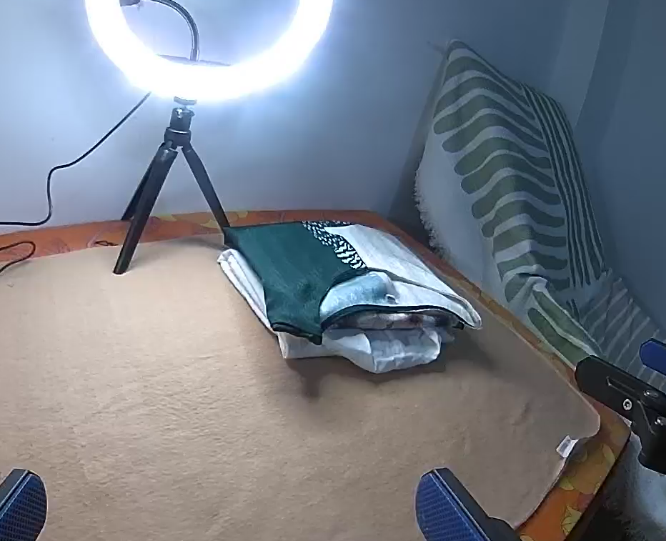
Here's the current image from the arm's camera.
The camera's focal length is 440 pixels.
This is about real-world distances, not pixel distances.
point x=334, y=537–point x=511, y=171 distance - 696 mm
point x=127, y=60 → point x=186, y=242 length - 252 mm
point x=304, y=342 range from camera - 396 mm
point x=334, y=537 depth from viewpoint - 235 mm
